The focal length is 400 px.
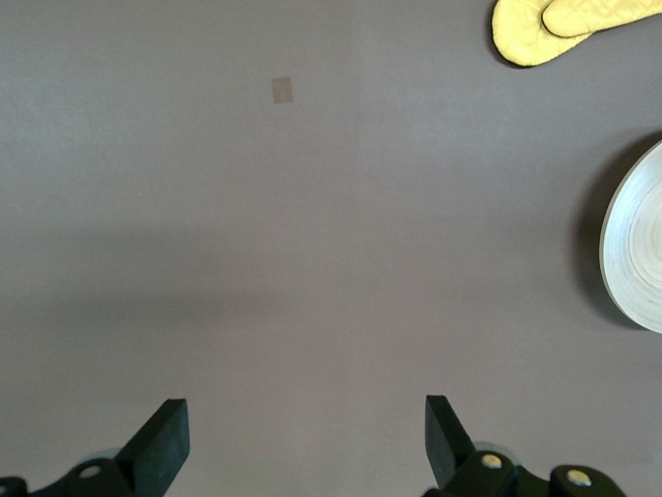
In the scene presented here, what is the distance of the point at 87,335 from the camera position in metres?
0.537

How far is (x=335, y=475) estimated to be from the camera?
617 mm

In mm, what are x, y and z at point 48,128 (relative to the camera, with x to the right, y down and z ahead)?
(-344, -149, 477)

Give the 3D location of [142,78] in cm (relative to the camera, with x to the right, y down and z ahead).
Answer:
(-22.9, -20.8, 47.4)

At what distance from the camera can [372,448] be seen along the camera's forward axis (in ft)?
2.007

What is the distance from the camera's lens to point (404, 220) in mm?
537

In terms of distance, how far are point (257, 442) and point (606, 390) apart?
0.546 metres

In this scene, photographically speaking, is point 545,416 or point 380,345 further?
point 545,416

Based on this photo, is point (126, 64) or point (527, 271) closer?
point (126, 64)

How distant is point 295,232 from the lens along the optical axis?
0.528 meters

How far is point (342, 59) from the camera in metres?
0.487

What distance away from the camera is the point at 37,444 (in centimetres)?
56.7

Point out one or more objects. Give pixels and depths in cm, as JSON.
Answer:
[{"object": "mitt", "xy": [559, 26], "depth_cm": 47.4}]

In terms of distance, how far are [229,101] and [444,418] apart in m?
0.460

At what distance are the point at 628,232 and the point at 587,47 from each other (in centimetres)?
24.6

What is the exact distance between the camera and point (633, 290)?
0.549 m

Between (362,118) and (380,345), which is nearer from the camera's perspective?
(362,118)

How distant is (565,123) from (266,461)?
639 millimetres
